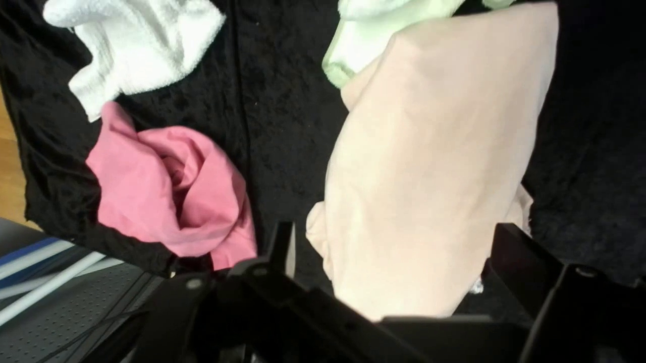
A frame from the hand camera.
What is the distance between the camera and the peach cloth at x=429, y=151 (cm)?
28.9 cm.
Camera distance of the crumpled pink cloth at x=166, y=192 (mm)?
It's 388 mm away.
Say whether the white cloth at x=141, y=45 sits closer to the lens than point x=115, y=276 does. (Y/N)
Y
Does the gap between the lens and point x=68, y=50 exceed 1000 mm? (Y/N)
N
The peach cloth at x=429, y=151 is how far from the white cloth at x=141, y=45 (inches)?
It's about 11.9 in.
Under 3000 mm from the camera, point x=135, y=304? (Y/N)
Y
